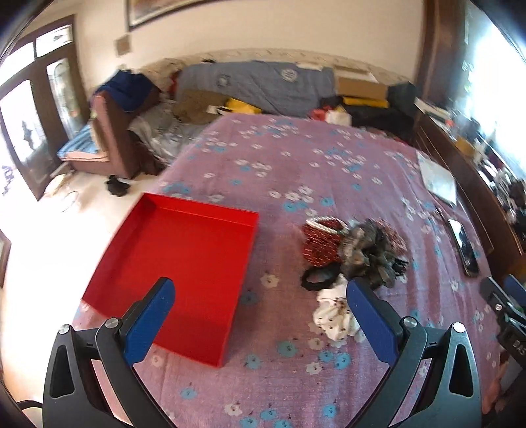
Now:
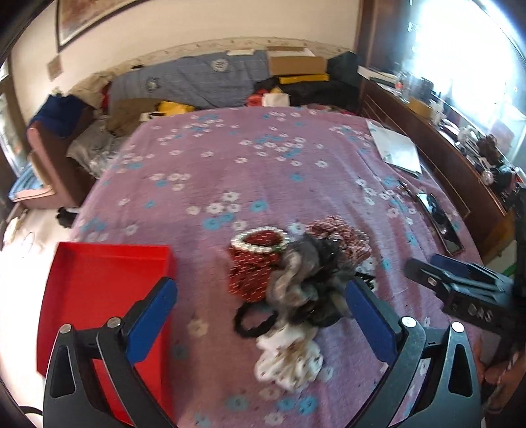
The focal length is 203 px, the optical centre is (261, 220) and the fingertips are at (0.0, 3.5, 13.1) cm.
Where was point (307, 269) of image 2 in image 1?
[367, 241]
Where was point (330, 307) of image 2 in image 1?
[376, 276]
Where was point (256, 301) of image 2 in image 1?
[320, 266]
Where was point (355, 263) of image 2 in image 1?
[396, 253]
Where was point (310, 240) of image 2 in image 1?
[371, 223]
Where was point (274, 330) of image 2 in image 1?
[335, 284]
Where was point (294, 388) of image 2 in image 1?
[338, 339]
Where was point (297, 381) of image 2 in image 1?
[342, 332]
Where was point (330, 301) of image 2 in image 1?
[377, 271]
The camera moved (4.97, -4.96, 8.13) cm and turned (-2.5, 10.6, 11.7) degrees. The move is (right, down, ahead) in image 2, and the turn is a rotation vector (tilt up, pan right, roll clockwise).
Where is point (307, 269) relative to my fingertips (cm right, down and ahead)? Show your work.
Same point in image 1: (367, 241)
Lens distortion: significant, but it mostly cancels in the depth
Without the rotation = (367, 241) rotated by (2.5, -10.6, -11.7) degrees = (324, 214)
Parallax in y = 214 - 269 = -55 px
Pixels from centre = 214 - 220 = -6 px
Depth = (focal length * move down - pixels from centre * move ahead) / parallax = (203 * (-4.96) - (-6) * 8.13) / (-55) = (-1006.88 - (-48.78)) / (-55) = -958.1 / (-55) = 17.4 cm
Right of the camera ≈ 4.1 cm
Down from the camera ≈ 4.4 cm
Offset = (right, down, depth) - fingertips = (4.1, 4.4, 17.4) - (0.0, 3.5, 13.1) = (4.1, 0.9, 4.3) cm
Would the fingertips close on that exact spot? no
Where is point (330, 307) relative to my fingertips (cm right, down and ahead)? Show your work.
Same point in image 1: (376, 276)
Lens distortion: too large to triangulate
Estimated depth ≈ 17.3 cm
Right of the camera ≈ 6.6 cm
Down from the camera ≈ 8.4 cm
Offset = (right, down, depth) - fingertips = (6.6, 8.4, 17.3) - (0.0, 3.5, 13.1) = (6.6, 4.9, 4.2) cm
Would the fingertips close on that exact spot? no
